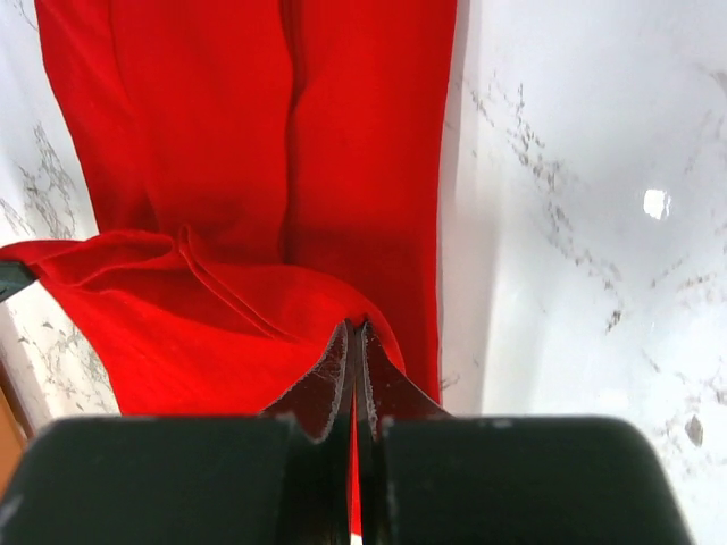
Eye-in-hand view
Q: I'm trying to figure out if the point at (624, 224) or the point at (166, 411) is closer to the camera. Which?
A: The point at (624, 224).
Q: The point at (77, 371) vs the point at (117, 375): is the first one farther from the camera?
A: Yep.
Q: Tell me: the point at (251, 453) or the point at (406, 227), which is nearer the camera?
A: The point at (251, 453).
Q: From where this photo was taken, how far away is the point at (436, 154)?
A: Approximately 7.0 in.
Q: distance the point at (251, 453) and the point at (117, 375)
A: Approximately 12.8 in.
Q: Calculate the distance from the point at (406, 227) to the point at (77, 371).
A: Approximately 14.9 in.
